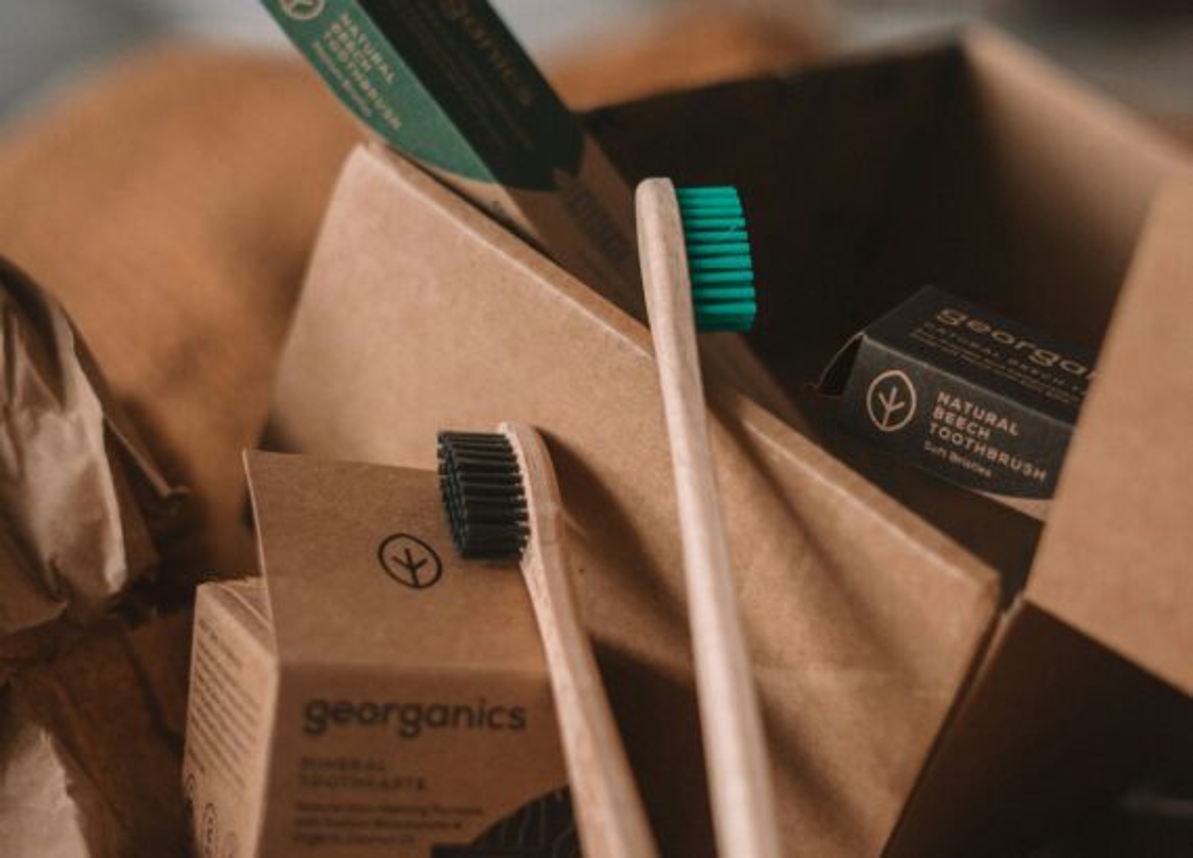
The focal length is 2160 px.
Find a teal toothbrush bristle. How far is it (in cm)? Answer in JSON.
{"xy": [718, 258], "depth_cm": 41.4}
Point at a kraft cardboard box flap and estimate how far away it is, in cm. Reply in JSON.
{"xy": [605, 432], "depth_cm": 41.4}
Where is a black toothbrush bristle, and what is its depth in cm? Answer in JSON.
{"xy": [482, 494], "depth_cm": 40.1}
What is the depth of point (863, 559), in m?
0.375
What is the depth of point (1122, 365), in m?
0.342
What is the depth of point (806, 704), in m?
0.387
